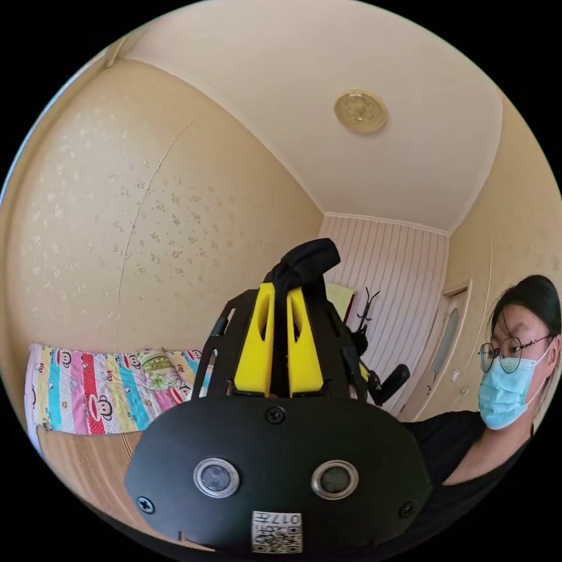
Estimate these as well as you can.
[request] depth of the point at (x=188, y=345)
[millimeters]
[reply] 1305 mm or so.
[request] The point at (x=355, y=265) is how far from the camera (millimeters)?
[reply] 2175 mm or so.
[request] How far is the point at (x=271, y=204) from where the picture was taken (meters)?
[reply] Roughly 1.786 m.
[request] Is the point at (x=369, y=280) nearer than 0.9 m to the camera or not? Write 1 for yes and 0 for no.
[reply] 0
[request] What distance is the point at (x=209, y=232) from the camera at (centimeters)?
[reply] Approximately 129.1 cm.
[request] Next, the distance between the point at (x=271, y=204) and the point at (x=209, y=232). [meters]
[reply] Best guess: 0.853 m.
